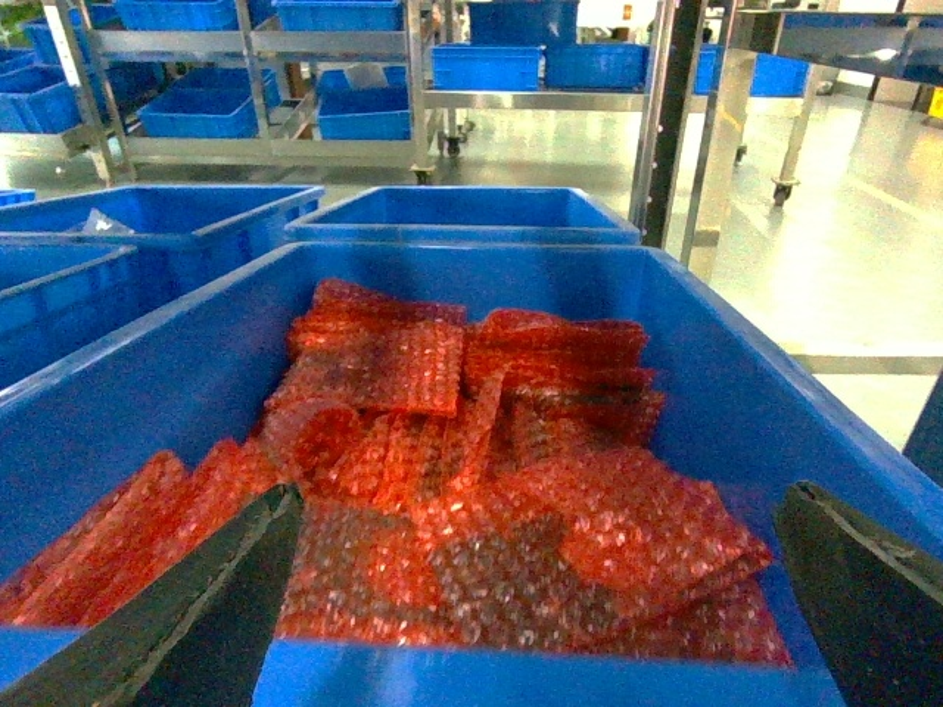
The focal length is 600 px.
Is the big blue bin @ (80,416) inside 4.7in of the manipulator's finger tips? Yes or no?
no
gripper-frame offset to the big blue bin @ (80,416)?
7.7in left, 3.4in down, 5.7in forward
